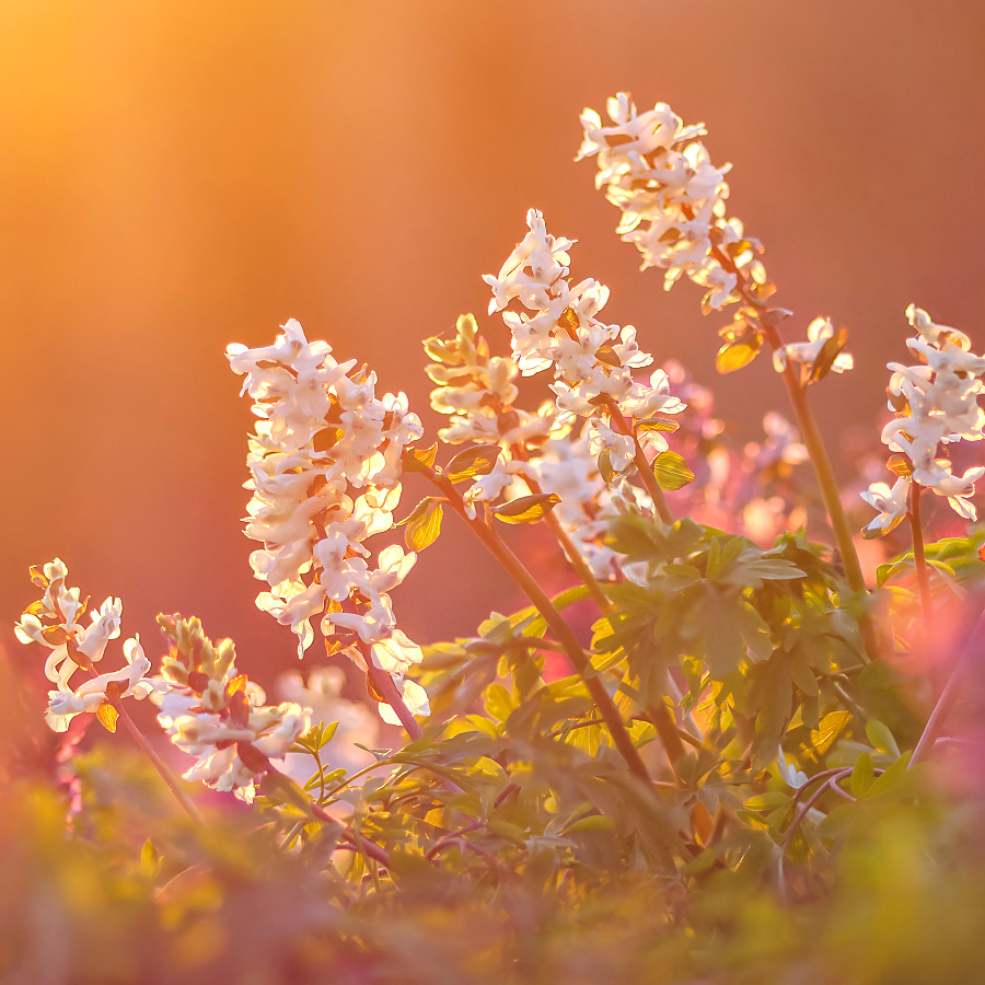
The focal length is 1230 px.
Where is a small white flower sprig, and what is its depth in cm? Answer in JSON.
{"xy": [719, 265], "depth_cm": 31.5}
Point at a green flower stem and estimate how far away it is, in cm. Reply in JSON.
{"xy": [815, 455], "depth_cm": 33.3}
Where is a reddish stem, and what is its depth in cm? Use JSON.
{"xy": [980, 627], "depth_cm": 28.7}
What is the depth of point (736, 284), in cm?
31.7
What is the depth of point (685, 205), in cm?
30.6
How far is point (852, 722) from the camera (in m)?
0.322
